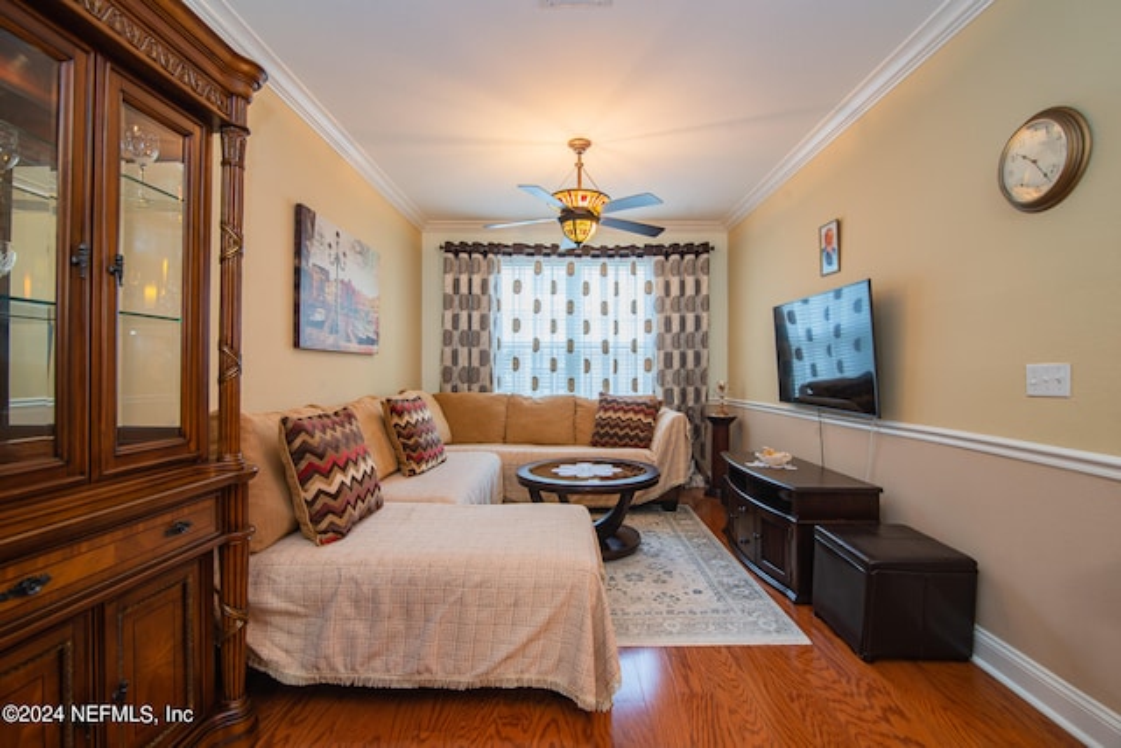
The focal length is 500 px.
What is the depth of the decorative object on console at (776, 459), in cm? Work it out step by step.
Endpoints: (752, 462), (795, 467)
Actual size ≈ 25.5 cm
Apparent size = √((795 - 752)² + (467 - 462)²) = 43 px
Depth = focal length · actual size / apparent size = 500 · 25.5 / 43 = 296.5 cm
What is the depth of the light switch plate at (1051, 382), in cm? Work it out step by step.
Endpoints: (1026, 380), (1071, 380)
Actual size ≈ 15.4 cm
Apparent size = 1071 - 1026 = 45 px
Depth = focal length · actual size / apparent size = 500 · 15.4 / 45 = 171.1 cm
